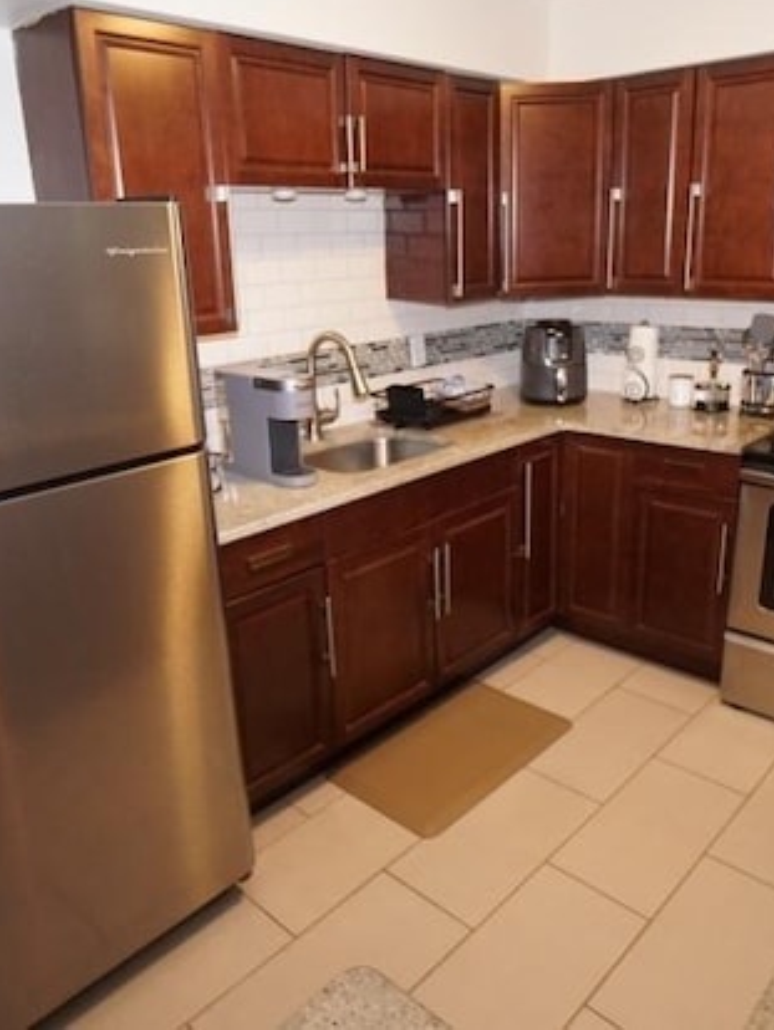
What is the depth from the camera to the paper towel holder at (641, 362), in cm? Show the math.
Edge pixels: (645, 322), (638, 403)
Physical size across the line of sight ≈ 32.4 cm
Apparent size = sqrt((645 - 638)^2 + (403 - 322)^2) = 81 px
Focal length ≈ 830 px
Distance from the camera = focal length * physical size / apparent size = 830 * 32.4 / 81 = 332.0 cm
